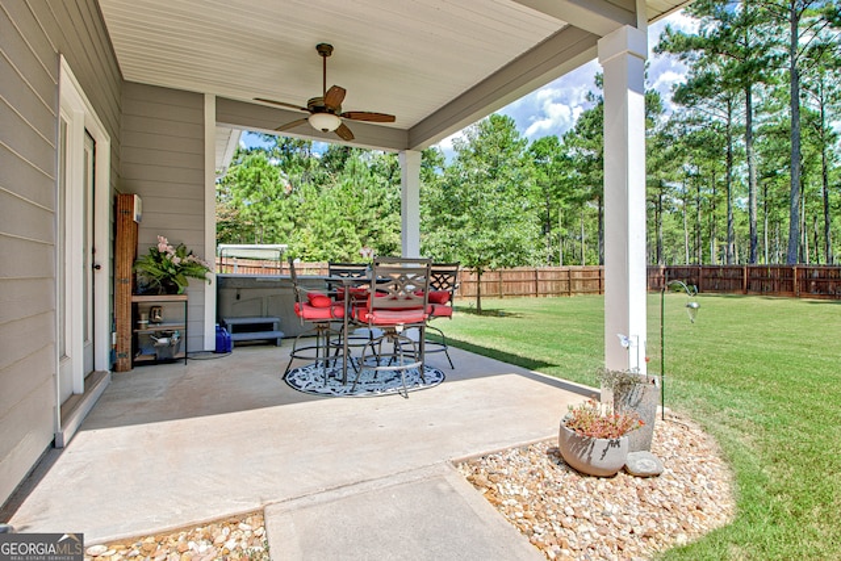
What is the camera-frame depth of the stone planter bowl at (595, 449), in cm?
199.3
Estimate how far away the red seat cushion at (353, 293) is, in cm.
391.4
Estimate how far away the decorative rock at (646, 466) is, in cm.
206.8
